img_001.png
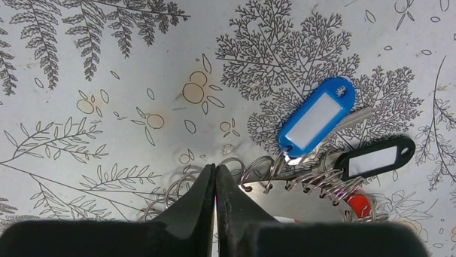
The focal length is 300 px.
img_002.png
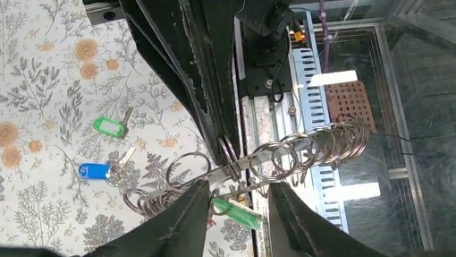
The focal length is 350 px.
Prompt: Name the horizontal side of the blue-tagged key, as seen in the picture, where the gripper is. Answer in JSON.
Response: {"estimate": "right"}

